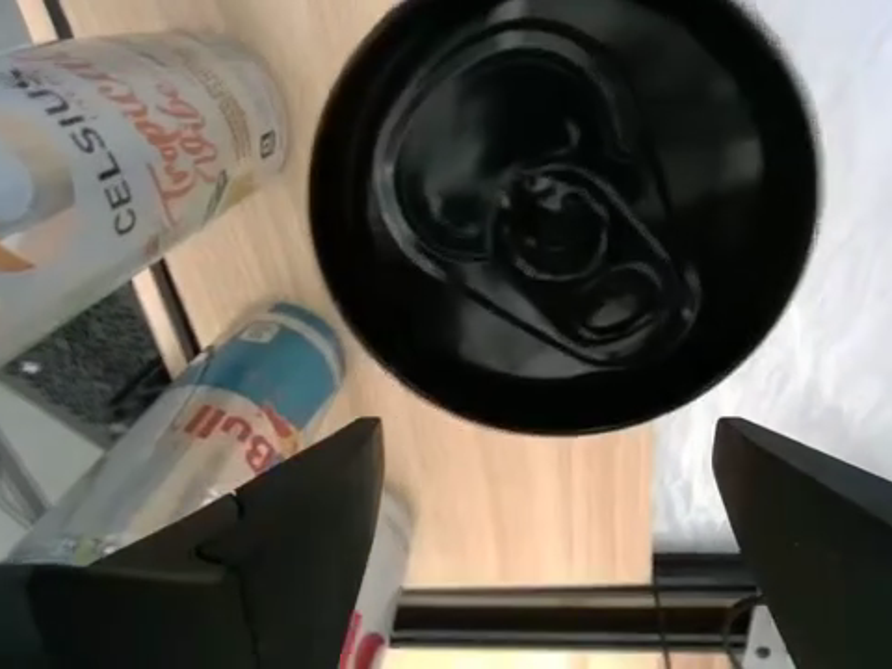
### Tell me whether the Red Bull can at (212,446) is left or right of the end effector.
left

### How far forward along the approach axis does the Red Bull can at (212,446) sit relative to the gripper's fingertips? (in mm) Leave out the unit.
60

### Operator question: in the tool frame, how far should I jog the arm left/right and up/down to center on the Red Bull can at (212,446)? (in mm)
94 left / 35 down

